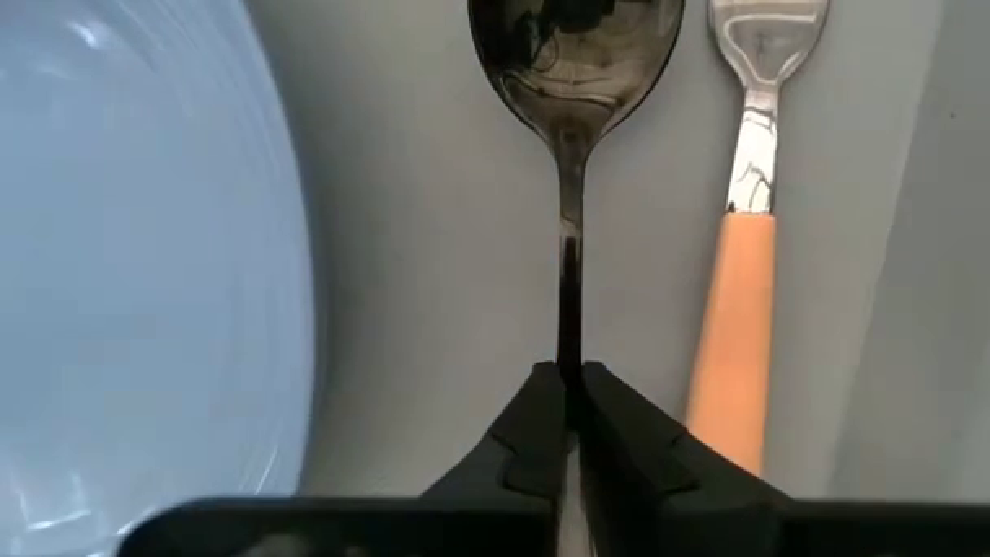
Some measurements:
from the fingertips, is the orange-handled silver fork @ (741, 277) under 10 cm away
Answer:
Yep
How far does the TCP still need to travel forward to reach the level of the round light-blue plate @ (131, 277)? Give it in centimeters. Use a full sentence.
Answer:
To be level with the round light-blue plate @ (131, 277), the gripper must still advance 3.6 cm.
Given the gripper's current pointing direction, how far ahead of the fingertips is the small dark metallic spoon @ (573, 65)? Give it in centimeters. Use a full sentence.
Answer:
The approach depth from the fingertips to the small dark metallic spoon @ (573, 65) is about 1.2 cm.
Estimate how far the round light-blue plate @ (131, 277) sits to the left or right of the gripper tips. Give it in centimeters. Use a full sentence.
Answer:
The off-center distance of the round light-blue plate @ (131, 277) from the gripper centerline is 11.5 cm left.
does the gripper's pointing line pass within 4.2 cm of the small dark metallic spoon @ (573, 65)
Answer:
Nope
wrist camera vertical offset from the tool axis to the round light-blue plate @ (131, 277)
Give it in centimeters. Use a full sentence.
Answer:
On the wrist cam picture, the round light-blue plate @ (131, 277) is away from where the fingers aim, vertically, by 1.1 cm up.
